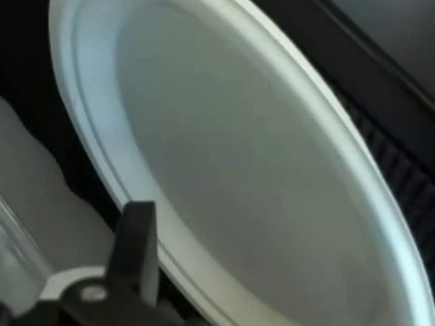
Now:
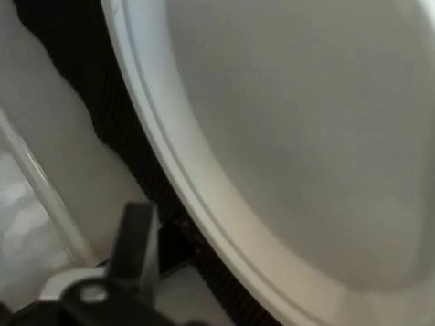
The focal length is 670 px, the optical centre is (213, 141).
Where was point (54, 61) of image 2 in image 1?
[24, 121]
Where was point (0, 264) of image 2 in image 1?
out of view
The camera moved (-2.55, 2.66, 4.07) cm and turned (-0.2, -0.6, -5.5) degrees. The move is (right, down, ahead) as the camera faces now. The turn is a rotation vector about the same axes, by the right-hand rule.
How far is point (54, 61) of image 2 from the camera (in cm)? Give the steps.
Same point in image 1: (24, 121)
Lens distortion: small
Corrected for the turn = (24, 121) rotated by (0.2, 0.6, 5.5) degrees = (34, 101)
Shift in y = 101 - 61 = 40 px
Pixels from centre = 101 - 141 = -40 px
Depth = (focal length * move down - pixels from centre * move ahead) / shift = (670 * 2.66 - (-40) * 4.07) / 40 = (1782.2 - (-162.8)) / 40 = 1945 / 40 = 48.6 cm
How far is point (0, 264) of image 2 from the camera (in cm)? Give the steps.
Same point in image 1: out of view, so can't triangulate
Depth by eye ~ 42.2 cm
